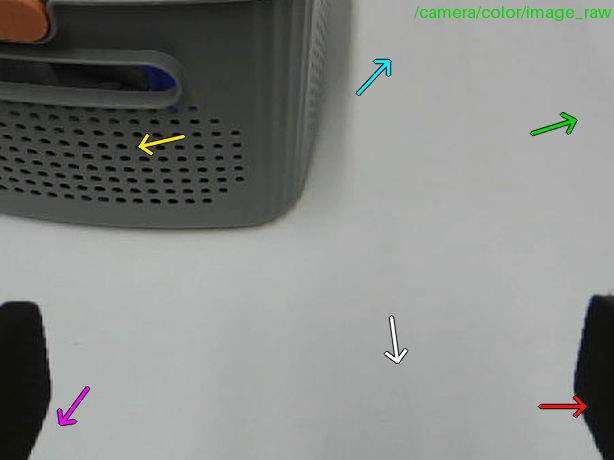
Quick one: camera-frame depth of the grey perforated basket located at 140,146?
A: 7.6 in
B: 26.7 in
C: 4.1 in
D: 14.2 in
D: 14.2 in
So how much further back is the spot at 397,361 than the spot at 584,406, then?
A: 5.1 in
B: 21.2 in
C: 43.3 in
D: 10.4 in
D: 10.4 in
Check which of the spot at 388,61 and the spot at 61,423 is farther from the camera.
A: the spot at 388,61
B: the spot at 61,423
A: the spot at 388,61
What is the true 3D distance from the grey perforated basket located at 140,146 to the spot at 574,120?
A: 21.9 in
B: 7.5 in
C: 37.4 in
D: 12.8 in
D: 12.8 in
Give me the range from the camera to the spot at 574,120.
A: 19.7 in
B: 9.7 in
A: 19.7 in
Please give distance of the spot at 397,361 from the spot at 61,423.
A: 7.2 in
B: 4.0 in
A: 7.2 in
